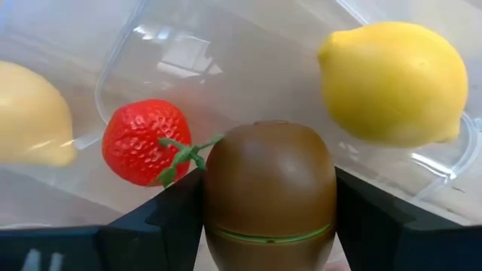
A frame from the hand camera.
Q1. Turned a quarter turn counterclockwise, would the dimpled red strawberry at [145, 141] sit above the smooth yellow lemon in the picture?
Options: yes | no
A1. no

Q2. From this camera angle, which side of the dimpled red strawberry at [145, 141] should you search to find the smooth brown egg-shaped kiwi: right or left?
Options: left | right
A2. right

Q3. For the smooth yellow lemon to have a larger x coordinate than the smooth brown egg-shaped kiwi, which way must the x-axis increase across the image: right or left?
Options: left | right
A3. right

